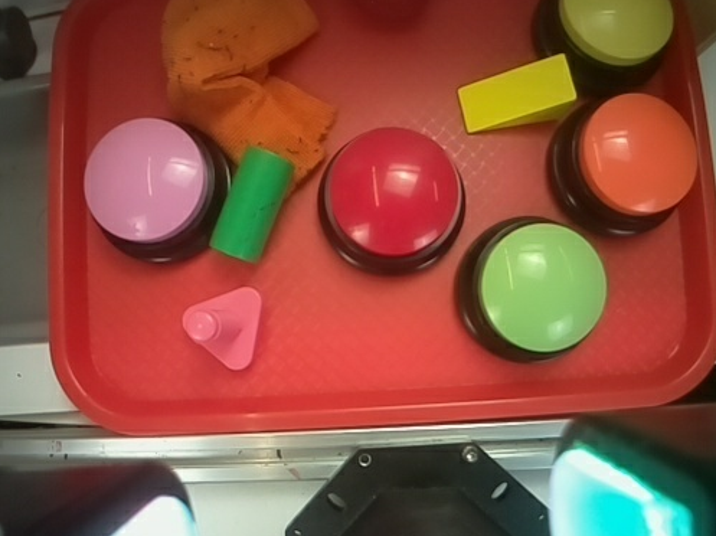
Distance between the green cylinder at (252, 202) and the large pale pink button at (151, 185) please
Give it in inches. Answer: 2.2 in
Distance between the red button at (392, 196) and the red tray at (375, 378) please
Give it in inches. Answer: 4.3 in
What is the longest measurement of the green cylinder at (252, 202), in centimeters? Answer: 6.3 cm
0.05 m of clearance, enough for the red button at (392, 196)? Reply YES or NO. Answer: NO
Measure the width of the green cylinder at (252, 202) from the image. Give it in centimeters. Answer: 2.9 cm
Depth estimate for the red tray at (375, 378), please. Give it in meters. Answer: 0.294 m
